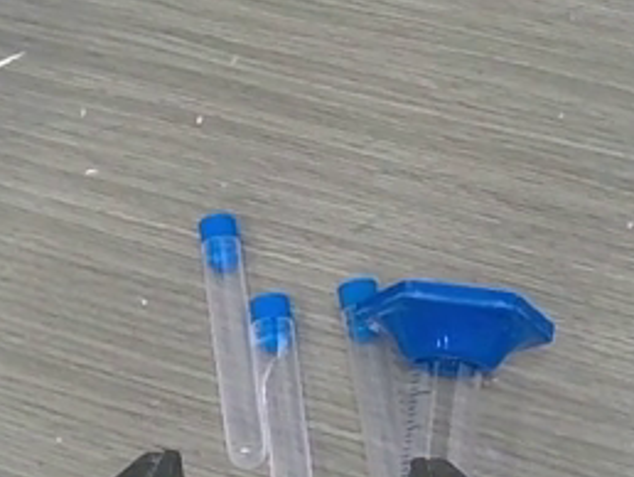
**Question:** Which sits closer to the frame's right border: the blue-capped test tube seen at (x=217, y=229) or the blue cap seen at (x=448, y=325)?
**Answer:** the blue cap

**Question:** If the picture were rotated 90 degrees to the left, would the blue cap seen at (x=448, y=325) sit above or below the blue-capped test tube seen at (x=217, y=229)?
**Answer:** above

